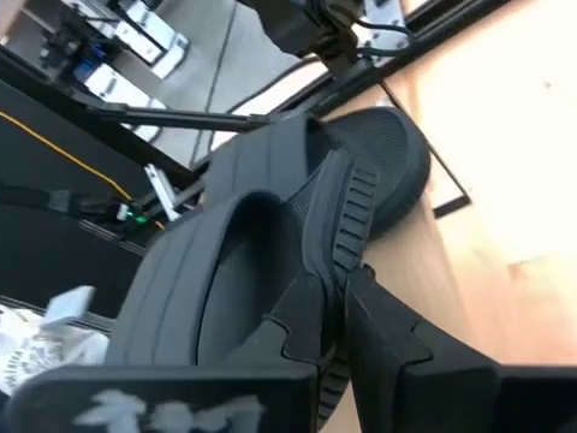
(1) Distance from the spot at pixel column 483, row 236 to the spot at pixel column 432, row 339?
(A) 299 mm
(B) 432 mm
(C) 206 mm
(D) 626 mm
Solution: A
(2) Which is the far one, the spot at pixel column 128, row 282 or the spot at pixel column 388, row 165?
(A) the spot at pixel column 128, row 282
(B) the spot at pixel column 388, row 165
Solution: A
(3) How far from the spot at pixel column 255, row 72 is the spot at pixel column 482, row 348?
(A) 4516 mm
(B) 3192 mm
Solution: B
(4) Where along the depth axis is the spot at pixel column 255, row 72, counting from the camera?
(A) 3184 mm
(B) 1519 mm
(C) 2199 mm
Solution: A
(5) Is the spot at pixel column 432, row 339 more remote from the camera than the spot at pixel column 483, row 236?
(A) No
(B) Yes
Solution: A
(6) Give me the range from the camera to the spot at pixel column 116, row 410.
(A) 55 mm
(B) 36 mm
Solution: B
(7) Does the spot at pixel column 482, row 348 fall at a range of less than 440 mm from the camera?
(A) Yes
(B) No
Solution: A
